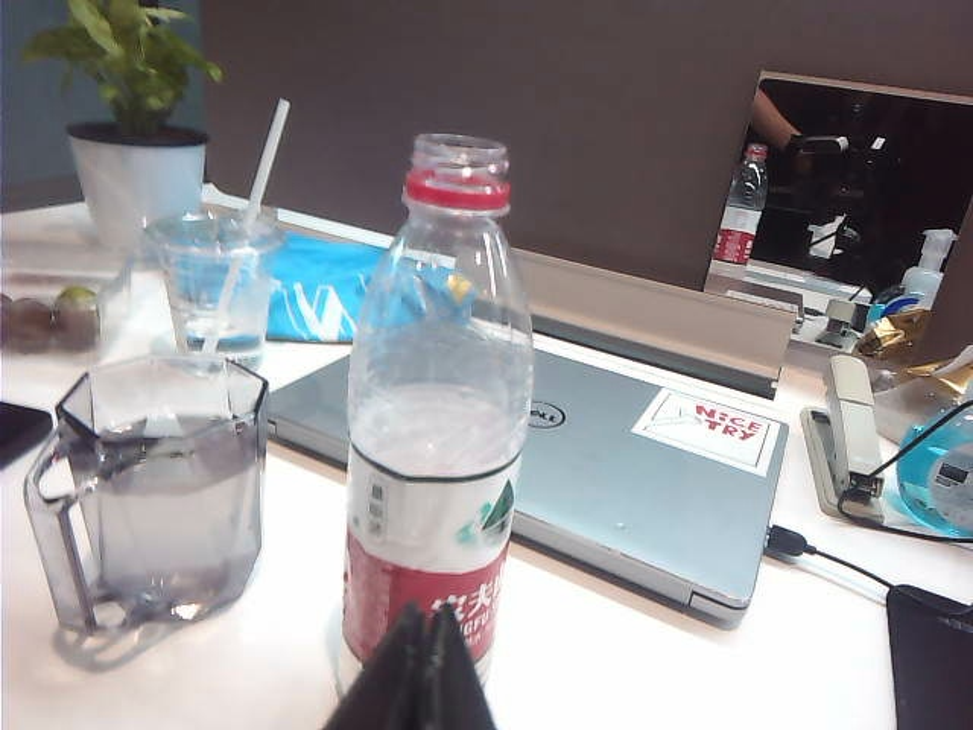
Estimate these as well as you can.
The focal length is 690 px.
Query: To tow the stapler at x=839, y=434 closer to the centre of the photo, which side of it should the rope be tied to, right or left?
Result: left
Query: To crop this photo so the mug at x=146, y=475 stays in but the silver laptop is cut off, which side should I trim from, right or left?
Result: right
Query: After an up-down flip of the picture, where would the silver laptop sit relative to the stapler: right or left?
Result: left
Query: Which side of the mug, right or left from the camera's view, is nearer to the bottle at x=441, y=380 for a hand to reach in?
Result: right
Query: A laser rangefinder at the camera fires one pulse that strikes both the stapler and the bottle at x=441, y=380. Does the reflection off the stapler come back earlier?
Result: no
